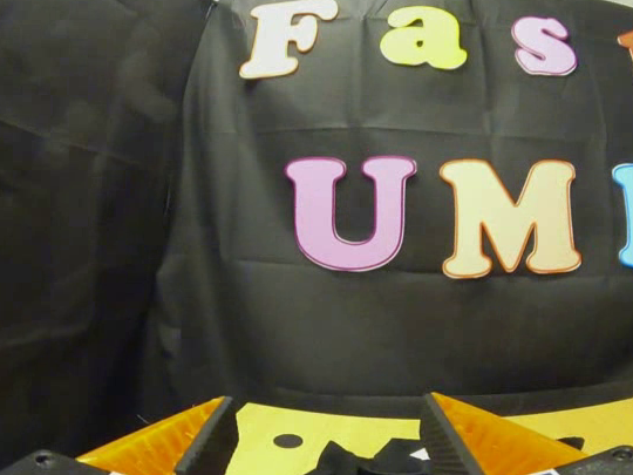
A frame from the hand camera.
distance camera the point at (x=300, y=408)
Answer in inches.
33.6 inches
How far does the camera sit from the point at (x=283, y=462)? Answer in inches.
18.7 inches
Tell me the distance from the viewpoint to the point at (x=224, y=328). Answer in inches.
37.3 inches
